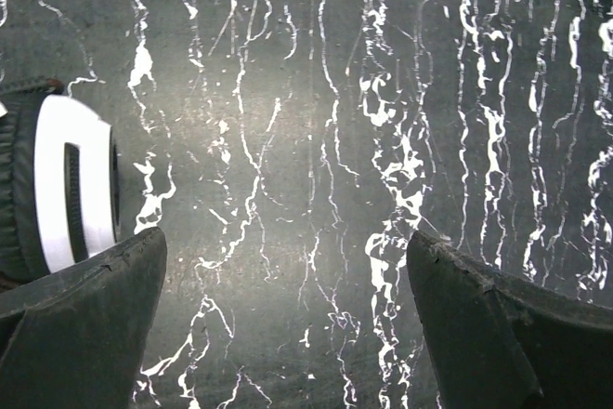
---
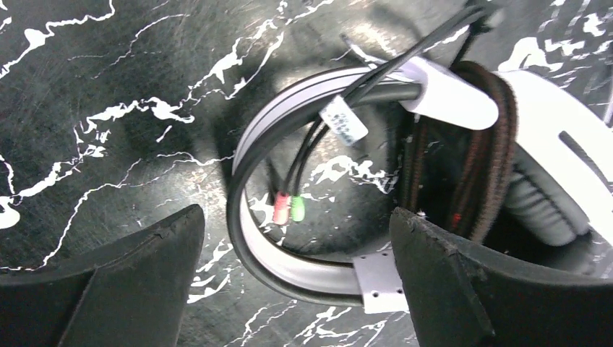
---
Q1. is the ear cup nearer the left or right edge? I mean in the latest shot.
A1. right

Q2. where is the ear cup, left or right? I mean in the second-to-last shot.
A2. left

